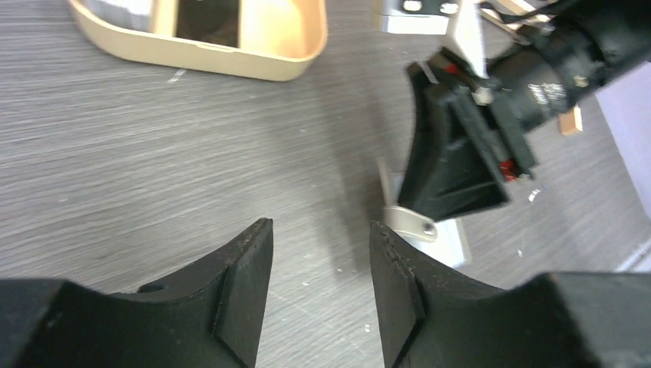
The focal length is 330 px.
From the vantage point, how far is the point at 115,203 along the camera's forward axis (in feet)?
0.76

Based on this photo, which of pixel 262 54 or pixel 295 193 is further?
pixel 295 193

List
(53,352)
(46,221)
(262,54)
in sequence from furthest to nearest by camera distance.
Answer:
(262,54) > (46,221) > (53,352)

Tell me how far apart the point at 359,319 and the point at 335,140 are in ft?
0.54

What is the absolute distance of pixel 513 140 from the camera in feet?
0.66

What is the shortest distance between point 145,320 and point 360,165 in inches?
11.40

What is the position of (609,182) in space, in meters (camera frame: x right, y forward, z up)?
(0.463, 0.535, 0.005)

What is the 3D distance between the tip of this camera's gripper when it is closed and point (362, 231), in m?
0.17

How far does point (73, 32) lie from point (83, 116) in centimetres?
6.6

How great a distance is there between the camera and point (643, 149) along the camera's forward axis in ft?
1.84

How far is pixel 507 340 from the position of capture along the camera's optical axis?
4.3cm

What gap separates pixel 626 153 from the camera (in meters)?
0.57

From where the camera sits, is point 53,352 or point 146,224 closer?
point 53,352

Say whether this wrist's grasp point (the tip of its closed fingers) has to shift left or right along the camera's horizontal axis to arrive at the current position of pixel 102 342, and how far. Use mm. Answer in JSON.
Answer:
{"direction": "left", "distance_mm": 25}

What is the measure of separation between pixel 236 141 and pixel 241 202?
0.05 m

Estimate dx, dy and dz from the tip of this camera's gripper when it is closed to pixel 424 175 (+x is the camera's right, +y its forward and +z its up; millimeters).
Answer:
(74, 87, 26)

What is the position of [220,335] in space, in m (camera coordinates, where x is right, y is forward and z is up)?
(-0.024, 0.074, -0.034)

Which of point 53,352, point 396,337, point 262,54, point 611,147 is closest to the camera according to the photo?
point 53,352

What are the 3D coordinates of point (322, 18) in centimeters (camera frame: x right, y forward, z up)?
(-0.2, 28.8, 14.7)

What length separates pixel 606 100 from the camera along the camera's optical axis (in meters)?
0.58

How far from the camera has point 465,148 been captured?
220 mm

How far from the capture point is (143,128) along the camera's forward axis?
9.80 inches

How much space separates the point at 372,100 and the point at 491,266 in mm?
231

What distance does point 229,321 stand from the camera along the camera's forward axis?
81mm

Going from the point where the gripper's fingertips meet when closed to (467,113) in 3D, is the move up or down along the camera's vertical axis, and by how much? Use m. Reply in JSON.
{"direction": "up", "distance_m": 0.060}

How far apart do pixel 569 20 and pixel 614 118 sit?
527 mm

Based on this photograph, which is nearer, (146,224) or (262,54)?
(146,224)
